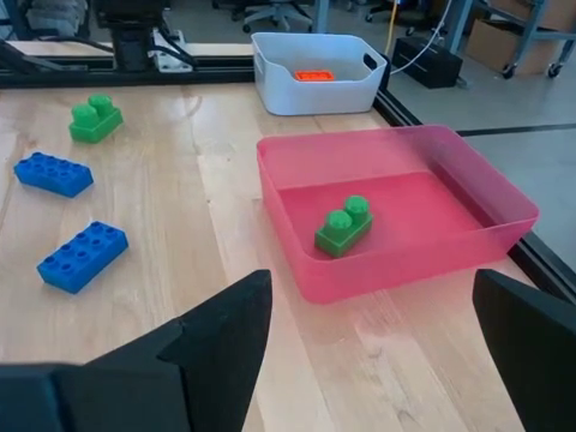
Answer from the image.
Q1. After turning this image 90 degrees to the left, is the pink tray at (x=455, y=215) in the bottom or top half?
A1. top

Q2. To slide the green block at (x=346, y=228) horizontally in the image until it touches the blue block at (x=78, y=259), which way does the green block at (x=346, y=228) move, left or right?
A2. left

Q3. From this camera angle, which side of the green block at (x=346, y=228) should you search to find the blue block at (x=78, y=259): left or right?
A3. left

